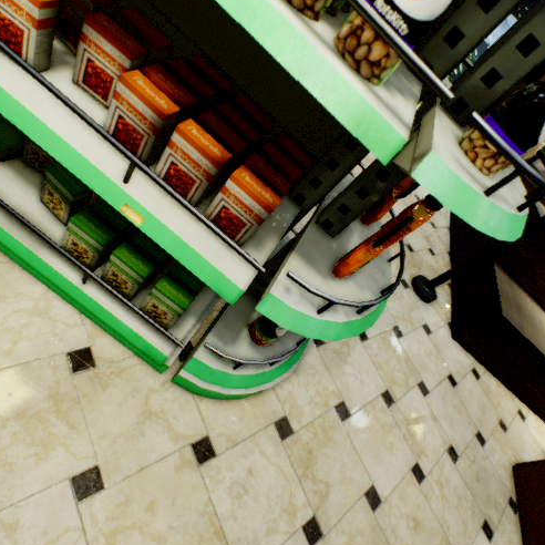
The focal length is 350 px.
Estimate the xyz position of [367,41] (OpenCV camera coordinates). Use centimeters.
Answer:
(18, -43, 67)

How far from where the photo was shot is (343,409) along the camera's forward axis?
2.04 meters

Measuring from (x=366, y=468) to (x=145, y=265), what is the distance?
1.58 metres

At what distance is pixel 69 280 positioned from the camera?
1.38 metres

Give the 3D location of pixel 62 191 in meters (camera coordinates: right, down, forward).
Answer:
(-0.81, -0.31, 1.37)

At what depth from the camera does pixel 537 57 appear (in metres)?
0.95

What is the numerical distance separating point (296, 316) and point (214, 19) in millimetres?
1037

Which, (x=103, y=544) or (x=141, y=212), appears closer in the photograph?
(x=141, y=212)

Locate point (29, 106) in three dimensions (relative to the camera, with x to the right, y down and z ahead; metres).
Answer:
(-0.66, -0.45, 0.96)

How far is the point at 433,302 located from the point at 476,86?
8.67 ft

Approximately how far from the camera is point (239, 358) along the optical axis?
1.64 m

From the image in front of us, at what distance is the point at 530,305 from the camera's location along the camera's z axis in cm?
345

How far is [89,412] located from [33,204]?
868 mm

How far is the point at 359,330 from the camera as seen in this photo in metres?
1.34

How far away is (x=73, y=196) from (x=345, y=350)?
1.75 metres

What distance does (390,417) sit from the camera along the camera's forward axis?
2230mm

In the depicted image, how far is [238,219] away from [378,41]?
0.56 meters

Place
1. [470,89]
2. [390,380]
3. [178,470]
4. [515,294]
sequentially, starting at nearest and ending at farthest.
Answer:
[470,89]
[178,470]
[390,380]
[515,294]

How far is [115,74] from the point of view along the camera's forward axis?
104cm

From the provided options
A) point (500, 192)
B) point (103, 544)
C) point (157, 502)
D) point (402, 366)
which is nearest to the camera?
point (500, 192)

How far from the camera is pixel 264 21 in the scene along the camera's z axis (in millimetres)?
621

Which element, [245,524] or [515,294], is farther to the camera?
[515,294]
